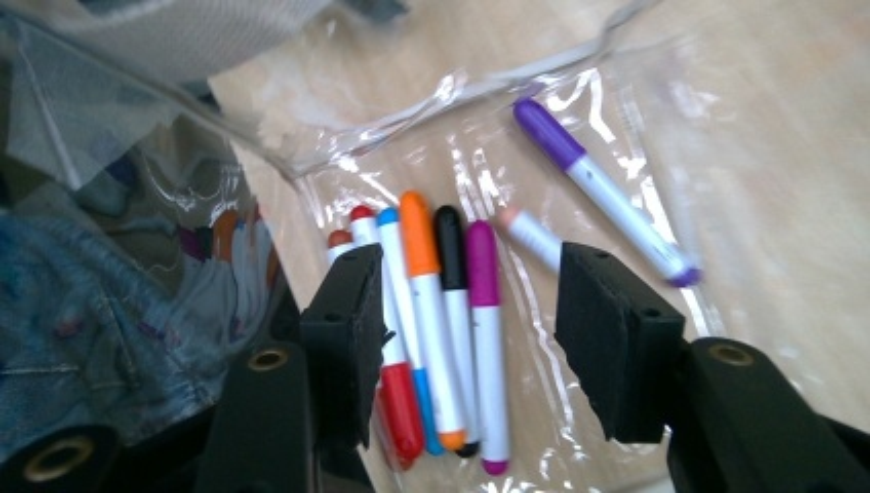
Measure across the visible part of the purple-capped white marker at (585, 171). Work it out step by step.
Physical size ≈ 13.8 cm
Edge pixels: (518, 101), (692, 284)
Size in pixels = √((692 - 518)² + (284 - 101)²) = 253 px
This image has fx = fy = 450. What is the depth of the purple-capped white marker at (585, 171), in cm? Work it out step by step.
Depth = focal length · physical size / size in pixels = 450 · 13.8 / 253 = 24.5 cm
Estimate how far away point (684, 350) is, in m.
0.072
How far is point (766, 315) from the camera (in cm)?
24.2
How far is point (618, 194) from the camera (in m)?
0.243
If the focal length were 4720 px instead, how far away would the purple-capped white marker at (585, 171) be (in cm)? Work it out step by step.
Depth = focal length · physical size / size in pixels = 4720 · 13.8 / 253 = 257.5 cm
